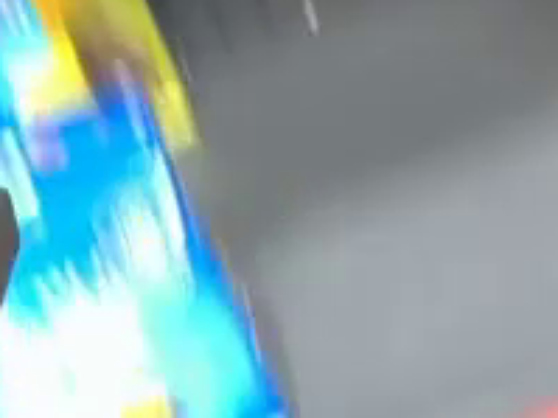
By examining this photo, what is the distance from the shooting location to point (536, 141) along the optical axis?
0.419 meters

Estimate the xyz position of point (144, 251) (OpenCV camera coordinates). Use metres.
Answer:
(-0.034, 0.011, 0.236)

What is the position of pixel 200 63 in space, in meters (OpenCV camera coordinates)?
(-0.044, -0.083, 0.542)

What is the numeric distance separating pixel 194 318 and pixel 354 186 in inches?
7.49

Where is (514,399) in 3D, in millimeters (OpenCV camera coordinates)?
(84, 68, 317)

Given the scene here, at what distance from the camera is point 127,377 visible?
0.263 meters

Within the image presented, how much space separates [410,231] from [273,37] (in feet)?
0.629

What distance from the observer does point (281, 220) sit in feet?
1.408

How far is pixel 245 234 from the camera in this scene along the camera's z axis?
16.92 inches

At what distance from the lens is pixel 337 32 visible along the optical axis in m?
0.541

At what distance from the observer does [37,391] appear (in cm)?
25.6

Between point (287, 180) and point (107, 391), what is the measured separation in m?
0.205

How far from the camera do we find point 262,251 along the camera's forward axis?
0.417 m

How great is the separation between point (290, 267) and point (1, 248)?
0.290m

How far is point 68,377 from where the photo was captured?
255 mm

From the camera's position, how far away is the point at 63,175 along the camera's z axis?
232 millimetres
